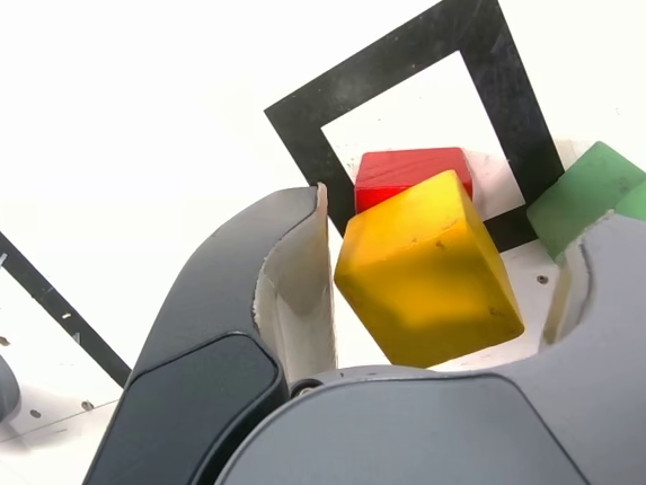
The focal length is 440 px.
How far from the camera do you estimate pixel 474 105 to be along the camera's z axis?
0.170 m

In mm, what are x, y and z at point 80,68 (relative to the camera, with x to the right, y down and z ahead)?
(-106, -77, 190)

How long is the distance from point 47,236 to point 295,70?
0.167 meters

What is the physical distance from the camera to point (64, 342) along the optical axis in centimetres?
28.0

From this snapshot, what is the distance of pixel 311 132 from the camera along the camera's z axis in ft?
0.612

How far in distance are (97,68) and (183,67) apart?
40 mm

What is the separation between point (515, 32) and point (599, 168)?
5.8cm

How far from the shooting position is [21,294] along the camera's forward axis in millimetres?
265

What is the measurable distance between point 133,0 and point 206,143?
2.46 inches

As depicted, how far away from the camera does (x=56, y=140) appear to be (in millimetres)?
210

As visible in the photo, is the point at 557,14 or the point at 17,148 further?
the point at 17,148

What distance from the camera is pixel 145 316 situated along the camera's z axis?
256 millimetres

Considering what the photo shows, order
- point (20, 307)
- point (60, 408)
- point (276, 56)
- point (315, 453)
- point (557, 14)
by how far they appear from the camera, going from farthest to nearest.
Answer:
point (60, 408) > point (20, 307) > point (276, 56) > point (557, 14) > point (315, 453)

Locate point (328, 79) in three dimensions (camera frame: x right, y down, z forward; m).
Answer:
(0.002, -0.065, 0.175)

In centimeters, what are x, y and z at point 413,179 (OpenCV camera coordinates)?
(3.2, -2.2, 15.3)

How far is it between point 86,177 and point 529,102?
0.204 m

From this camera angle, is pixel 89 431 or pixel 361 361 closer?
pixel 361 361

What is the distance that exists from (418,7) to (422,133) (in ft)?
0.153

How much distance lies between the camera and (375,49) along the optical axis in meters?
0.167

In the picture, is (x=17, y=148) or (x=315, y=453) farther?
(x=17, y=148)

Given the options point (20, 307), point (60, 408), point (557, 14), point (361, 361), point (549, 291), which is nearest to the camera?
point (557, 14)

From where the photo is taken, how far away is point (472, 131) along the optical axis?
0.175m

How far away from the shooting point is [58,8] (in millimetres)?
180
